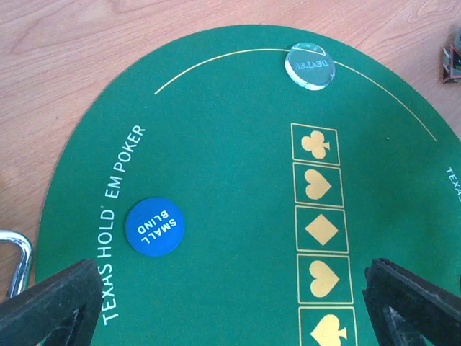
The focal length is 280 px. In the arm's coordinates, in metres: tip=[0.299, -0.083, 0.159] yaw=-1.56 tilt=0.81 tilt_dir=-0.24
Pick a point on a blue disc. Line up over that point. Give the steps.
Blue disc: at (154, 226)
Going straight down, the gripper lands at: (188, 275)
Gap right in the image ~ -0.030 m
Gap up in the image ~ 0.038 m
Image right, in the arm's axes = (cos(yaw), sin(yaw)) = (cos(-1.56), sin(-1.56)) = (0.011, -1.000)
Image up, in the arm's axes = (-sin(yaw), cos(yaw)) = (1.000, 0.011)
Move = gap right * image right + gap up * image up = -0.030 * (0.011, -1.000) + 0.038 * (1.000, 0.011) = (0.038, 0.030) m
Target = tip + move = (0.299, -0.083) + (0.038, 0.030) = (0.337, -0.053) m
Length of the move = sqrt(0.038**2 + 0.030**2) = 0.048 m
Lined up before moving (within 0.02 m)? 0.048 >= 0.02, so no
